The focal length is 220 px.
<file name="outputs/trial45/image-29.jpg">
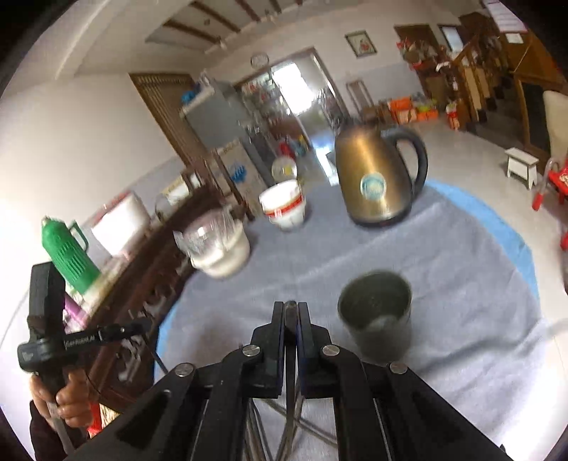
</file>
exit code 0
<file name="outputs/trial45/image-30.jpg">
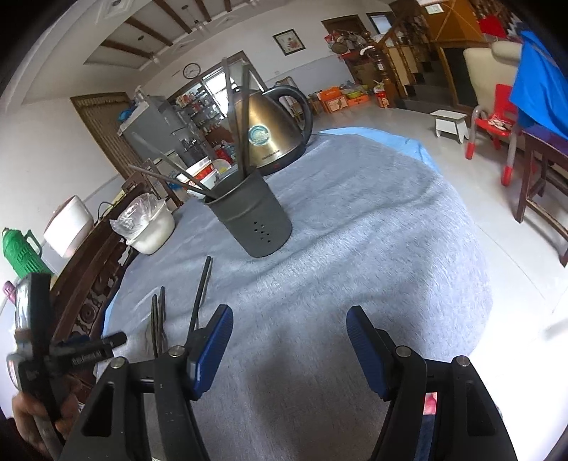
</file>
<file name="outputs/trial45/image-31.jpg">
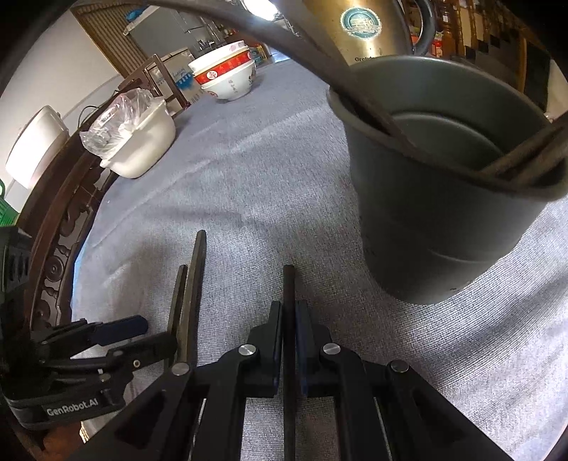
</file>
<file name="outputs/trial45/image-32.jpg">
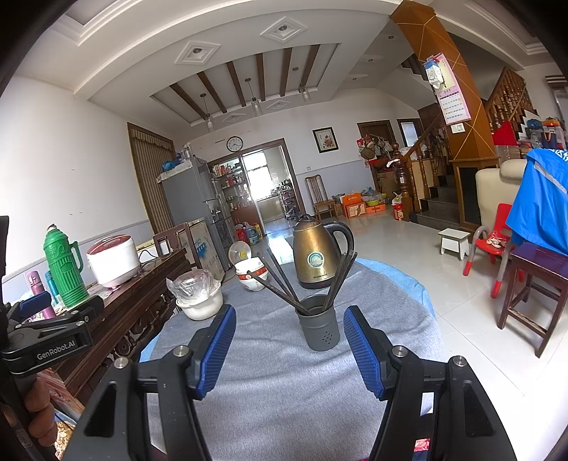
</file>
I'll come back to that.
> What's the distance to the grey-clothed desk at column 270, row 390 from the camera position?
35 cm
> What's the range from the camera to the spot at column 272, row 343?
49 cm
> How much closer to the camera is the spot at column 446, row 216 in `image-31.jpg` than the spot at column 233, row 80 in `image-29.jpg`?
329 cm
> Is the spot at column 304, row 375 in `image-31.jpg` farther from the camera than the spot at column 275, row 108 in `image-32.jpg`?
nope
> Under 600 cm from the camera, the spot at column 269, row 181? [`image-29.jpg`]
yep
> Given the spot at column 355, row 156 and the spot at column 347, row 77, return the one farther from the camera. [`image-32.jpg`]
the spot at column 355, row 156
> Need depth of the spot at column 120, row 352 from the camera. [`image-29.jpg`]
41 cm
